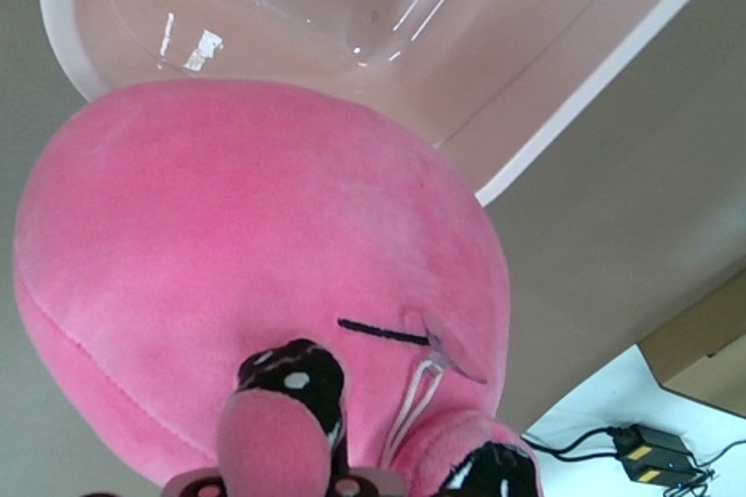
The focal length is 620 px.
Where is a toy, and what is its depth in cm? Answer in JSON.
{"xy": [260, 277], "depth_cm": 16.8}
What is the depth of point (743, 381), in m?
0.671
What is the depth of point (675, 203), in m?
0.559
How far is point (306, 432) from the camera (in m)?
0.116
